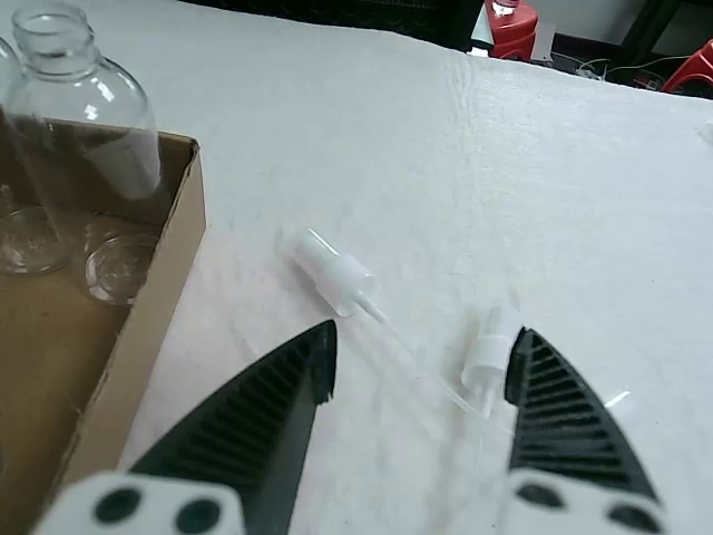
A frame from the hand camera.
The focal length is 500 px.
1. Say the depth of the surface at (91, 503).
A: 11.4 cm
B: 27.0 cm
C: 17.5 cm
D: 7.4 cm
D
2. What is the depth value of the surface at (158, 223)?
A: 20.9 cm
B: 13.7 cm
C: 9.0 cm
A
3. Looking at this photo, is the surface at (169, 490) or the surface at (228, 172) farther from where the picture was taken?
A: the surface at (169, 490)
B: the surface at (228, 172)
B
4. Figure out whether the surface at (172, 52) or the surface at (134, 112) is nearer the camera.
A: the surface at (134, 112)
B: the surface at (172, 52)
A
5. How far does the surface at (544, 36) lie from the point of view of this shot?
A: 110.7 cm
B: 51.4 cm
A
